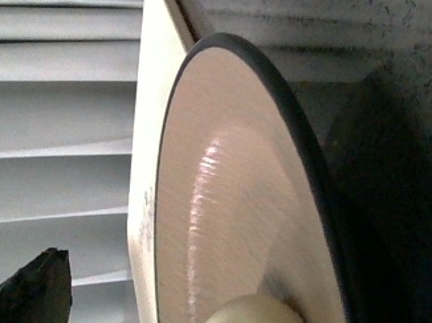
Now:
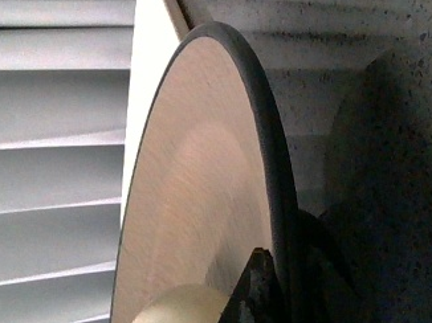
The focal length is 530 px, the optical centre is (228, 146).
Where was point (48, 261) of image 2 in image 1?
hidden
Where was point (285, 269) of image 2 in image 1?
on the gripper
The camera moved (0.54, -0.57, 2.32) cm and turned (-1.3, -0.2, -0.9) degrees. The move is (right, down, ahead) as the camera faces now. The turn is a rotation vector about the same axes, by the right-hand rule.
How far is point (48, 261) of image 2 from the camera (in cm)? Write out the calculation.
Same point in image 1: hidden, so can't triangulate
Depth by eye ~ 80.7 cm
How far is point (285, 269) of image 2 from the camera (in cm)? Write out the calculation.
Same point in image 1: it moves with the camera, so can't triangulate
Depth by eye ~ 8.6 cm
